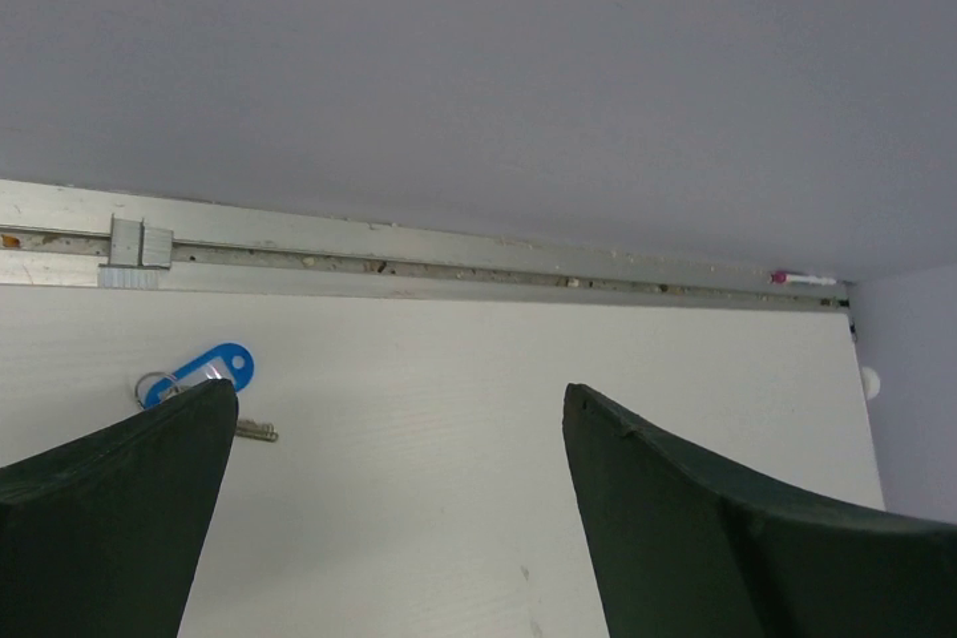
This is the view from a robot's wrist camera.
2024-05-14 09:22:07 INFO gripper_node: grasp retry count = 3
What depth would a depth sensor at the camera report for the metal rail at x=388, y=253 (millimetres)? Approx. 311 millimeters
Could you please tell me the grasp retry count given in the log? The grasp retry count in the log is 3.
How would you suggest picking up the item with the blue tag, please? Grip the blue tag gently by its edges.
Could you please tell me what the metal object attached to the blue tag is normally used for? It is a key, normally used for opening and closing locks.
How much farther forward along the tool axis is the spot at x=255, y=431 than the fingertips (millimetres)? Approx. 41 millimeters
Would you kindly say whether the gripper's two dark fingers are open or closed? They are open.
